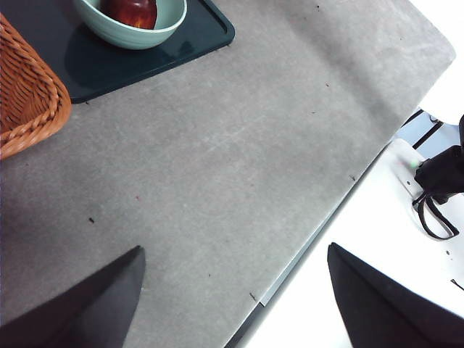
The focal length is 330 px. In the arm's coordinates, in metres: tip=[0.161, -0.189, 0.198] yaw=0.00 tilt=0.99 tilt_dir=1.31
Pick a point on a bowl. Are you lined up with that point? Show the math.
Bowl: at (126, 36)
Going straight down, the gripper lands at: (158, 328)
Error right in the picture ≈ -0.074 m
Error up in the picture ≈ 0.254 m
Picture right, in the arm's axes = (cos(yaw), sin(yaw)) = (cos(0.00), sin(0.00)) = (1.000, 0.000)
Picture up, in the arm's axes = (-sin(yaw), cos(yaw)) = (0.000, 1.000)
Move = error right · picture right + error up · picture up = -0.074 · (1.000, 0.000) + 0.254 · (0.000, 1.000) = (-0.074, 0.254) m
Target = tip + move = (0.161, -0.189) + (-0.074, 0.254) = (0.087, 0.065) m
Length of the move = √((-0.074)² + 0.254²) = 0.265 m
Lined up (within 0.02 m)? 0.265 ≥ 0.02, so no
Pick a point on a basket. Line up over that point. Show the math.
Basket: at (34, 97)
Going straight down, the gripper lands at: (158, 328)
Error right in the picture ≈ -0.126 m
Error up in the picture ≈ 0.151 m
Picture right, in the arm's axes = (cos(yaw), sin(yaw)) = (cos(0.00), sin(0.00)) = (1.000, 0.000)
Picture up, in the arm's axes = (-sin(yaw), cos(yaw)) = (0.000, 1.000)
Move = error right · picture right + error up · picture up = -0.126 · (1.000, 0.000) + 0.151 · (0.000, 1.000) = (-0.126, 0.151) m
Target = tip + move = (0.161, -0.189) + (-0.126, 0.151) = (0.035, -0.038) m
Length of the move = √((-0.126)² + 0.151²) = 0.197 m
Lined up before moving (within 0.02 m)? 0.197 ≥ 0.02, so no
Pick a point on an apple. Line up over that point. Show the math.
Apple: at (139, 14)
Going straight down, the gripper lands at: (158, 328)
Error right in the picture ≈ -0.067 m
Error up in the picture ≈ 0.281 m
Picture right, in the arm's axes = (cos(yaw), sin(yaw)) = (cos(0.00), sin(0.00)) = (1.000, 0.000)
Picture up, in the arm's axes = (-sin(yaw), cos(yaw)) = (0.000, 1.000)
Move = error right · picture right + error up · picture up = -0.067 · (1.000, 0.000) + 0.281 · (0.000, 1.000) = (-0.067, 0.281) m
Target = tip + move = (0.161, -0.189) + (-0.067, 0.281) = (0.094, 0.092) m
Length of the move = √((-0.067)² + 0.281²) = 0.289 m
Lined up before moving (within 0.02 m)? 0.289 ≥ 0.02, so no
